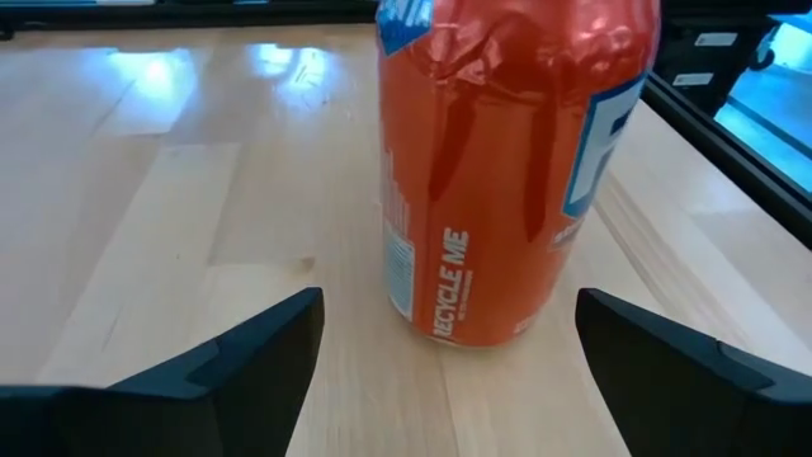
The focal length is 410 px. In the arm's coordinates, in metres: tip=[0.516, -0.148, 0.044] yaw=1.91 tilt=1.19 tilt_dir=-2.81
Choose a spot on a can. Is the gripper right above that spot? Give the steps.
Can: at (508, 166)
Spot straight below the gripper: (434, 390)
Gap right in the image ≈ 0.011 m
Gap up in the image ≈ 0.009 m
Image right, in the arm's axes = (cos(yaw), sin(yaw)) = (cos(1.91), sin(1.91)) = (-0.333, 0.943)
Image up, in the arm's axes = (-sin(yaw), cos(yaw)) = (-0.943, -0.333)
Move = gap right × image right + gap up × image up = 0.011 × (-0.333, 0.943) + 0.009 × (-0.943, -0.333) = (-0.012, 0.007) m
New position = tip + move = (0.516, -0.148) + (-0.012, 0.007) = (0.504, -0.141) m
Distance to move = √((-0.012)² + 0.007²) = 0.014 m
Lined up (within 0.02 m)? 0.014 < 0.02, so yes
